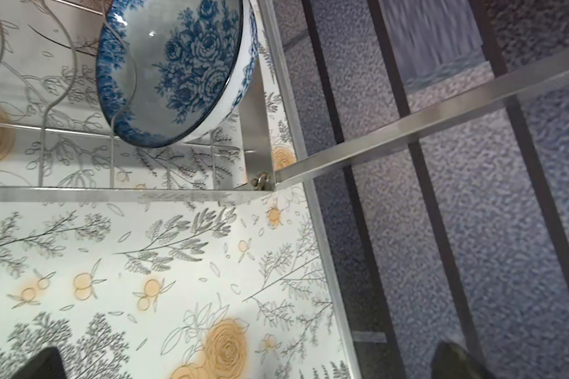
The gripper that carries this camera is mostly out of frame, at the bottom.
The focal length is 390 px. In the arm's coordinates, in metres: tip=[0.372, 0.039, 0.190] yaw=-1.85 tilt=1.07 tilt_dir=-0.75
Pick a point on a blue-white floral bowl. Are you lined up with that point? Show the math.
Blue-white floral bowl: pixel (177, 11)
Going straight down, the gripper lands at: (49, 350)
Gap right in the picture ~ 0.025 m
Gap up in the picture ~ 0.201 m
Picture right, in the arm's axes = (cos(yaw), sin(yaw)) = (cos(-1.85), sin(-1.85)) = (-0.276, -0.961)
Picture up, in the arm's axes = (-sin(yaw), cos(yaw)) = (0.961, -0.276)
Move = gap right * picture right + gap up * picture up = 0.025 * (-0.276, -0.961) + 0.201 * (0.961, -0.276) = (0.186, -0.080) m
New position = tip + move = (0.372, 0.039) + (0.186, -0.080) = (0.558, -0.041) m
Length of the move = sqrt(0.186**2 + (-0.080)**2) = 0.202 m
Lined up (within 0.02 m)? 0.202 >= 0.02, so no
